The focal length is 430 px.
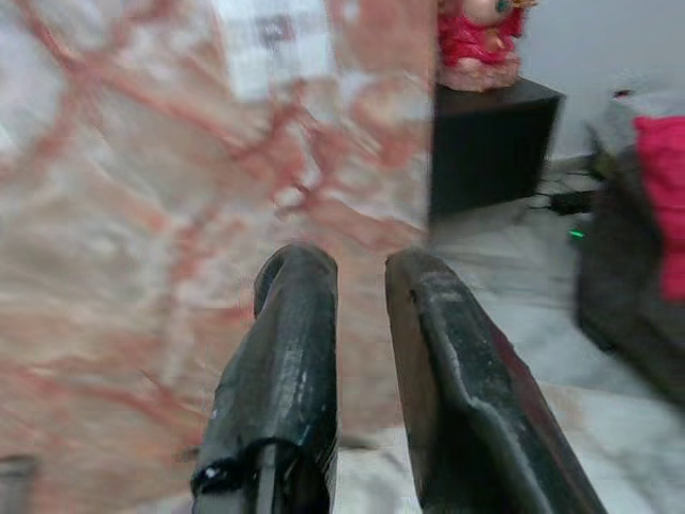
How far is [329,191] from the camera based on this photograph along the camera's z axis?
1.645 feet

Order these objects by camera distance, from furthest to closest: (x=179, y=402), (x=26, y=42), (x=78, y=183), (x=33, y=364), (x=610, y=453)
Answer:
(x=610, y=453)
(x=179, y=402)
(x=33, y=364)
(x=78, y=183)
(x=26, y=42)

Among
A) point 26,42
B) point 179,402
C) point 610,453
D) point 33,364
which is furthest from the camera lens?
point 610,453

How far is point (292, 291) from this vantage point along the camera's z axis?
0.070m

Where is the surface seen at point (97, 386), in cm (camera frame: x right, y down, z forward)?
(-32.0, 18.0, 55.8)

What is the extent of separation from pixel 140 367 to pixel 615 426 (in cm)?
100.8

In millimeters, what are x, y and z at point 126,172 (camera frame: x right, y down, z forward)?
(-215, -76, 426)

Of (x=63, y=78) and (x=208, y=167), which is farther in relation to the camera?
(x=208, y=167)

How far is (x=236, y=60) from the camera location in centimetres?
40.2

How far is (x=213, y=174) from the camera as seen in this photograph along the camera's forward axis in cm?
45.2

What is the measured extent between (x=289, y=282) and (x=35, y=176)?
44.0 cm

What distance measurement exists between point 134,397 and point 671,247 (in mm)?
977

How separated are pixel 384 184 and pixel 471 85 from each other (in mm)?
894

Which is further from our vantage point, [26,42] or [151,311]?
[151,311]

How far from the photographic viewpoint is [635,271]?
949 millimetres

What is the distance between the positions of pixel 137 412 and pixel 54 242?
0.944 feet

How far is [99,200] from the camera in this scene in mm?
433

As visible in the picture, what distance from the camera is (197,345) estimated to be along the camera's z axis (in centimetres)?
56.7

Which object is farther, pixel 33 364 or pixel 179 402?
pixel 179 402

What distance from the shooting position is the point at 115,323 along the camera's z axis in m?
0.515

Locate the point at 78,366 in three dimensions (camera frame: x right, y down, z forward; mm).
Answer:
(-330, 148, 534)

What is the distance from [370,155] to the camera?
0.493 meters

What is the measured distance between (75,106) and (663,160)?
97.3cm
